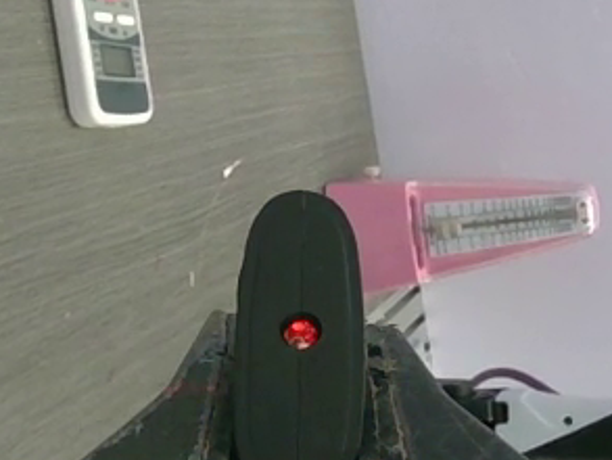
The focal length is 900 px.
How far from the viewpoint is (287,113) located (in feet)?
2.17

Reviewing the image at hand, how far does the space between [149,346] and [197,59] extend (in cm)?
18.1

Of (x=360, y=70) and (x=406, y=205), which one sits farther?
(x=360, y=70)

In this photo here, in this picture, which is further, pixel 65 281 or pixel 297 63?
pixel 297 63

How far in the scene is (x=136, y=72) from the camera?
0.46 metres

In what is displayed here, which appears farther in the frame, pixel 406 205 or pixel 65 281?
pixel 406 205

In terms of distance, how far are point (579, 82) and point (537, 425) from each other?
0.39 metres

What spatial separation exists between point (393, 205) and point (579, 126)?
22.0cm

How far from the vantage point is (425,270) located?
0.70 meters

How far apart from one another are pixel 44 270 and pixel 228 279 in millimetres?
168

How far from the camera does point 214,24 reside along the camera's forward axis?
575 mm

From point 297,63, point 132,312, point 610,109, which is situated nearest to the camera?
point 132,312

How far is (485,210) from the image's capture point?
68.6 cm

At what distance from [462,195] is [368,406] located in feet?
1.99

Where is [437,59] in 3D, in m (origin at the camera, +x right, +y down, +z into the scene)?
(0.123, -0.158, 0.836)

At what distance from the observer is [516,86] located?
0.81 metres

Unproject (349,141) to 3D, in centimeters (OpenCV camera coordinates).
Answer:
(3.8, -7.6, 77.7)

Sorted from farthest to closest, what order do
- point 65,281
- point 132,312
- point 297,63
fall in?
point 297,63
point 132,312
point 65,281

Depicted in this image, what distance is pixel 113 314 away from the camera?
0.45m

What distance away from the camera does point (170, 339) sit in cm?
49.8

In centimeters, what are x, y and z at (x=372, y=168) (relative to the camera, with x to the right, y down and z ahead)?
(6.1, -5.6, 81.9)

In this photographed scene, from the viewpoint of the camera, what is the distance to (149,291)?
483mm

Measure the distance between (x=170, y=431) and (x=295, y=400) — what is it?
1.4 cm
